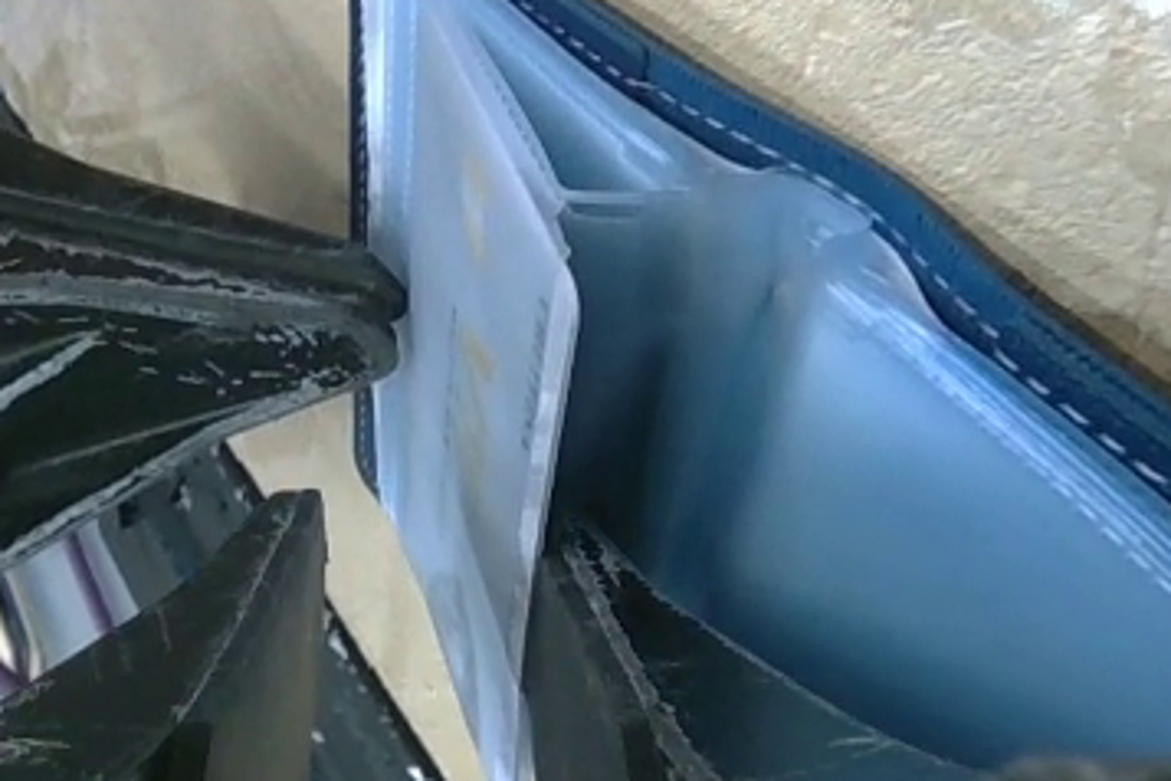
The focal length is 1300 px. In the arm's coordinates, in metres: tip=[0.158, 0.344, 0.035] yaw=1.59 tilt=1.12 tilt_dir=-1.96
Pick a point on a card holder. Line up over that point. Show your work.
Card holder: at (959, 575)
Spot straight below the gripper: (471, 501)
Gap right in the image ~ 0.052 m
Gap up in the image ~ 0.020 m (measured parallel to the ground, though from here the point appears below the landing spot)
Image right, in the arm's axes = (cos(yaw), sin(yaw)) = (cos(1.59), sin(1.59)) = (-0.019, 1.000)
Image up, in the arm's axes = (-sin(yaw), cos(yaw)) = (-1.000, -0.019)
Move = gap right * image right + gap up * image up = 0.052 * (-0.019, 1.000) + 0.020 * (-1.000, -0.019) = (-0.021, 0.052) m
Goal = tip + move = (0.158, 0.344) + (-0.021, 0.052) = (0.137, 0.396) m
Length of the move = sqrt((-0.021)**2 + 0.052**2) = 0.056 m
Lined up to begin with (within 0.02 m)? 0.056 >= 0.02, so no
